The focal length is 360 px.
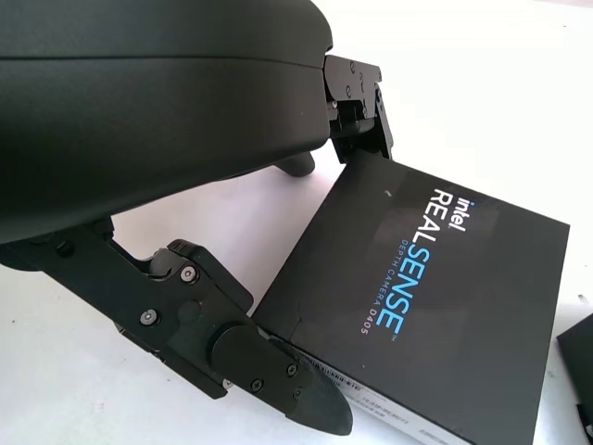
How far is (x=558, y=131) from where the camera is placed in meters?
0.21

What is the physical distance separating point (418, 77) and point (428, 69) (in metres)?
0.01

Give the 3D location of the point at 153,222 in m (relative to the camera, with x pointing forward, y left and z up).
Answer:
(0.190, 0.075, -0.002)

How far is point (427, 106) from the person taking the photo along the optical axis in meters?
0.22

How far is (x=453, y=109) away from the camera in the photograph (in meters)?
0.22

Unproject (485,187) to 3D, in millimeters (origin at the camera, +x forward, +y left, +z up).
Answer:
(194, -102, 17)

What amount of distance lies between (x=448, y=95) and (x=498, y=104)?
31 millimetres

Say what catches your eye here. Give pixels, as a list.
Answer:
- lid (435, 305)

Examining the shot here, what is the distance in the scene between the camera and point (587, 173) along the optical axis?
19.5 centimetres

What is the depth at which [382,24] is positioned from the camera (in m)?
0.27

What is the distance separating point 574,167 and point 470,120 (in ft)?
0.20

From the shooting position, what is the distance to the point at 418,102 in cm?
22.5

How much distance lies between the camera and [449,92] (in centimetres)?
23.0

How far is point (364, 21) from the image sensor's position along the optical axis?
0.881 feet
